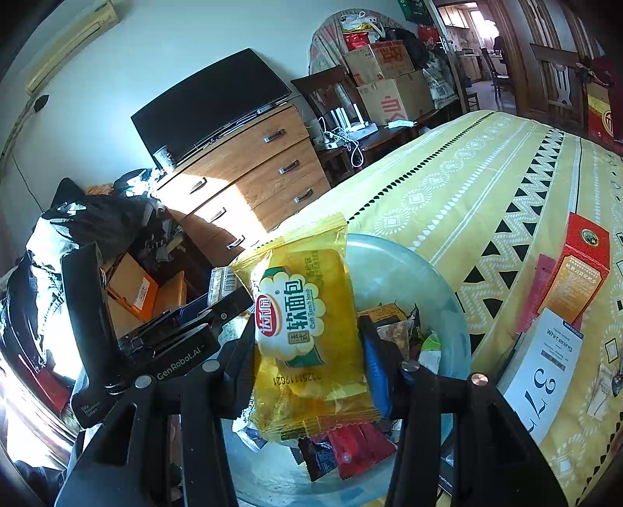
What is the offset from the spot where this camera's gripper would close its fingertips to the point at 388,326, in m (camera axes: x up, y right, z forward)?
(-0.034, 0.080, 0.106)

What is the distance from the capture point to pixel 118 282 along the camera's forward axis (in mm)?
678

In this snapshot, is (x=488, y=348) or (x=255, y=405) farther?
(x=488, y=348)

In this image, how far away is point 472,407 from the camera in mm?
50

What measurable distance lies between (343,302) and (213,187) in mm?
1044

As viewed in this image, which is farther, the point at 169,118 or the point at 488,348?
the point at 169,118

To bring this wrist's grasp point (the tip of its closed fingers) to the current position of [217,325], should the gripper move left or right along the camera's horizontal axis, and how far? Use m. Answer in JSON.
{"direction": "left", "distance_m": 0.064}

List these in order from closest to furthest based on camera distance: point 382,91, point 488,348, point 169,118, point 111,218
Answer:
point 488,348 → point 111,218 → point 169,118 → point 382,91

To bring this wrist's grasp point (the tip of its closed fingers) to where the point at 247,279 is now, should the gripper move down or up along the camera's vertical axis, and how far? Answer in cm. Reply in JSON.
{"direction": "up", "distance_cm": 2.5}

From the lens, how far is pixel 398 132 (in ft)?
4.071

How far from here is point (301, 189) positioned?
120.7 centimetres

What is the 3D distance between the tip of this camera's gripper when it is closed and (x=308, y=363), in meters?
0.034

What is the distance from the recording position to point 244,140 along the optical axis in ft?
3.111

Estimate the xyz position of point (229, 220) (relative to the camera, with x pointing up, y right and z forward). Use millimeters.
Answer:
(191, -391, 1090)

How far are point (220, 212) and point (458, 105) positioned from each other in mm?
1983

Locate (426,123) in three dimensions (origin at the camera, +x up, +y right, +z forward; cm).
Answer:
(91.4, 77.8, 127.9)

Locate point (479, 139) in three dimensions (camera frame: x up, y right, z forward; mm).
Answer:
(414, 579, 595)

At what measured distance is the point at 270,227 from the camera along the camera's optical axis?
1215 mm

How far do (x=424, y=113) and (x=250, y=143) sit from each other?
1189 mm

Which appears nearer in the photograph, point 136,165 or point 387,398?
point 387,398

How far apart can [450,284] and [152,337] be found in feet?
1.310

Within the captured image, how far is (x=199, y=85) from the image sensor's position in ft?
3.155

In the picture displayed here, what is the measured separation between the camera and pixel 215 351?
127 millimetres

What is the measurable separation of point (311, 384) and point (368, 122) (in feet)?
5.133

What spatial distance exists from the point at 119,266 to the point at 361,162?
4.216 ft

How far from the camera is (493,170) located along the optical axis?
46.6 cm

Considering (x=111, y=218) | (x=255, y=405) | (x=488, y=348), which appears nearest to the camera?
(x=255, y=405)
